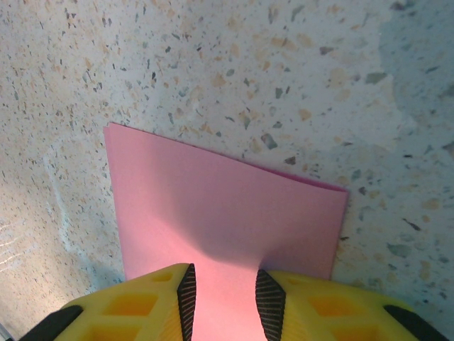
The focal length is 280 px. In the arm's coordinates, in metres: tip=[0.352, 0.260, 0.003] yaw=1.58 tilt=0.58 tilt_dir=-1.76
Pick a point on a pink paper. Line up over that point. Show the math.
Pink paper: at (211, 211)
Going straight down, the gripper lands at: (237, 270)
Error right in the image ≈ -0.010 m
Error up in the image ≈ 0.020 m
Image right, in the arm's axes = (cos(yaw), sin(yaw)) = (cos(1.58), sin(1.58)) = (-0.009, 1.000)
Image up, in the arm's axes = (-sin(yaw), cos(yaw)) = (-1.000, -0.009)
Move = error right · image right + error up · image up = -0.010 · (-0.009, 1.000) + 0.020 · (-1.000, -0.009) = (-0.020, -0.010) m
New position = tip + move = (0.352, 0.260) + (-0.020, -0.010) = (0.332, 0.250) m
Distance to move = √((-0.020)² + (-0.010)²) = 0.022 m
Lined up to begin with (within 0.02 m)? 0.022 ≥ 0.02, so no
